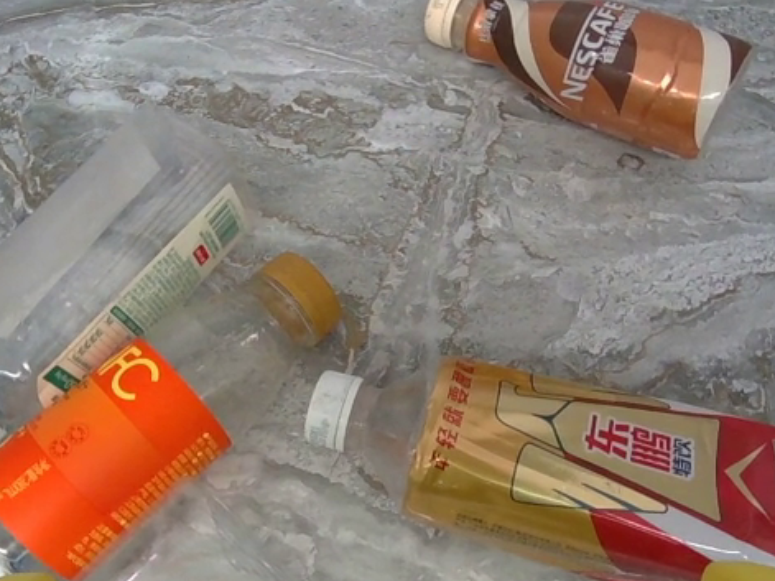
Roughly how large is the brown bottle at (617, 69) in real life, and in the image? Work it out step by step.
Physical size ≈ 16.2 cm
Endpoints: (426, 10), (723, 102)
Size in the image = √((723 - 426)² + (102 - 10)²) = 311 px
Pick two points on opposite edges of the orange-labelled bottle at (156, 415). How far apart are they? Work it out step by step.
Physical size ≈ 5.3 cm
Endpoints: (108, 360), (202, 468)
Size in the image = √((202 - 108)² + (468 - 360)²) = 143 px
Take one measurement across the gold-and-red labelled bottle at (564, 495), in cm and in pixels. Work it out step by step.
Physical size ≈ 6.6 cm
Endpoints: (549, 564), (589, 386)
Size in the image = √((589 - 549)² + (564 - 386)²) = 182 px
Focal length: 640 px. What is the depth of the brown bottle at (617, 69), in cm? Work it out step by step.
Distance = focal length × physical size / size in the image = 640 × 16.2 / 311 = 33.3 cm
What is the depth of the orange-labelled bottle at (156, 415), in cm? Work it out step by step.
Distance = focal length × physical size / size in the image = 640 × 5.3 / 143 = 23.7 cm
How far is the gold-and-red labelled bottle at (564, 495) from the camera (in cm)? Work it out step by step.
Distance = focal length × physical size / size in the image = 640 × 6.6 / 182 = 23.2 cm
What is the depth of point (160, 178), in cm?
26.6
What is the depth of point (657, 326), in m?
0.307
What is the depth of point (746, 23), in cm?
38.4
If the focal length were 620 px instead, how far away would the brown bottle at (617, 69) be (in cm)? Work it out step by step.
Distance = focal length × physical size / size in the image = 620 × 16.2 / 311 = 32.3 cm
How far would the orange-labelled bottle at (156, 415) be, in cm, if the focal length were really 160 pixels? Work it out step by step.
Distance = focal length × physical size / size in the image = 160 × 5.3 / 143 = 5.9 cm
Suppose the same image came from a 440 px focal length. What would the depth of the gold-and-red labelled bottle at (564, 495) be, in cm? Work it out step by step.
Distance = focal length × physical size / size in the image = 440 × 6.6 / 182 = 16.0 cm
